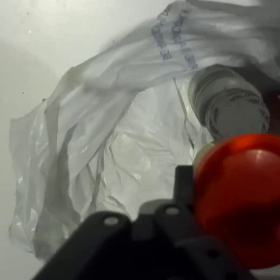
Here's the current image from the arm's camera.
### Length of the straight line joining the spot at pixel 257,65 and the wrinkled whitish bag at 125,68?
Just about 0.088 m.

### which one is more distant the spot at pixel 110,148 or the wrinkled whitish bag at 125,68
The spot at pixel 110,148, I'd say.

### Work out how far the spot at pixel 257,65 is from the camera's viewpoint.
Roughly 0.261 m.

### Quick one: the spot at pixel 271,70 or the spot at pixel 10,269, which is farther out from the camera?
The spot at pixel 10,269 lies farther out.

### How far off is the spot at pixel 43,138 from whoever took this picture?
About 0.274 m from the camera.

### The spot at pixel 23,91 vs the spot at pixel 218,13: how much deeper into the scene is the first?
The spot at pixel 23,91 is 0.094 m farther back.

### Give an estimate of the distance between the spot at pixel 43,138 and the spot at pixel 218,13.
Roughly 0.142 m.

